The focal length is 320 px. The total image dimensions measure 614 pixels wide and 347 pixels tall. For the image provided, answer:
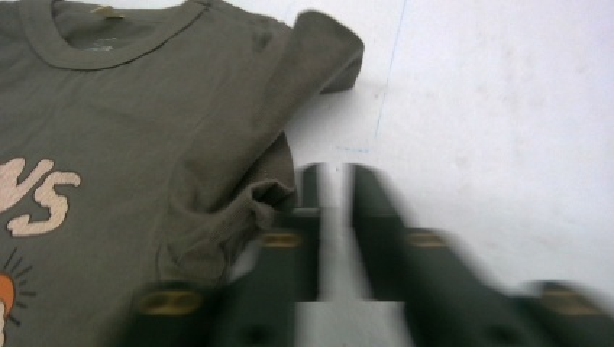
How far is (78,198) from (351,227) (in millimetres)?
121

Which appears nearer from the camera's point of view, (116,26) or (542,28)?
(542,28)

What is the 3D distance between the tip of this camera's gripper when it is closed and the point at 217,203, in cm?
4.1

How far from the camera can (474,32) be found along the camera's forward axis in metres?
0.158

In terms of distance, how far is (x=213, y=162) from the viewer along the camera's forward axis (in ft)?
0.417

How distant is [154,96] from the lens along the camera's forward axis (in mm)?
175

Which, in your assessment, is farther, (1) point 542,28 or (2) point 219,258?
(1) point 542,28

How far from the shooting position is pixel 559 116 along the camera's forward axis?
0.124m

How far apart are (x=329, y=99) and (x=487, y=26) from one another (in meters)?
0.091

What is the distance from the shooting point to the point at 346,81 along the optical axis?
5.76 inches

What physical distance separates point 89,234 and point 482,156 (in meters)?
0.154

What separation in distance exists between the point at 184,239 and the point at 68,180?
87mm

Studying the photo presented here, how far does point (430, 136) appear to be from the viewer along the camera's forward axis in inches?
5.14

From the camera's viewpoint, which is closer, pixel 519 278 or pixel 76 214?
pixel 519 278

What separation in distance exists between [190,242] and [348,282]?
52 millimetres

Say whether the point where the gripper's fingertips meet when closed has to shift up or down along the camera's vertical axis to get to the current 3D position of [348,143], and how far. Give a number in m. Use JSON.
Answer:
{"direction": "up", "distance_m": 0.019}

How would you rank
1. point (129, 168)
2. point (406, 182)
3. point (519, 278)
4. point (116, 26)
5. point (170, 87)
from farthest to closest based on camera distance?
1. point (116, 26)
2. point (170, 87)
3. point (129, 168)
4. point (406, 182)
5. point (519, 278)

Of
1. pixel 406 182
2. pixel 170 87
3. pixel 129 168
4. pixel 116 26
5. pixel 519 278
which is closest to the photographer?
pixel 519 278

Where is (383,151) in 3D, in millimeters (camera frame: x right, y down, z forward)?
(32, -9, 131)

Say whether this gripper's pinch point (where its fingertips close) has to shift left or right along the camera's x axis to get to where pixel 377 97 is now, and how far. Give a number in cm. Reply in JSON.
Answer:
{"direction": "right", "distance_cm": 2.4}

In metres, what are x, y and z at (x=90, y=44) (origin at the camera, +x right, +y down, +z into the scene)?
(-0.151, -0.090, 0.218)

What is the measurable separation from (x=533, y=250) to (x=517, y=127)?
0.166 ft

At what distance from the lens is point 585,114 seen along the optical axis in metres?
0.123

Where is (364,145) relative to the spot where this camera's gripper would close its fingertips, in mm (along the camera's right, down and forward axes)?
(16, -18, 22)

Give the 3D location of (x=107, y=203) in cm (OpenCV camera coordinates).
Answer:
(-8.2, 1.3, 13.0)

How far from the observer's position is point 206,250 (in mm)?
98

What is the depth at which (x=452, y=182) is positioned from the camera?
11.8cm
